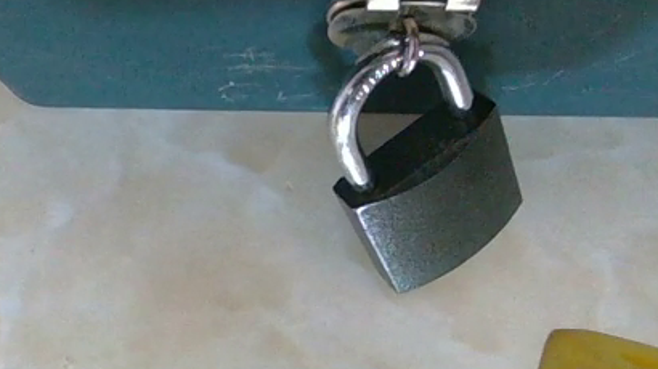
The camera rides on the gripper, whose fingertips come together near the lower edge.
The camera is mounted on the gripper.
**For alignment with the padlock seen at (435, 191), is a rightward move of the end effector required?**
yes

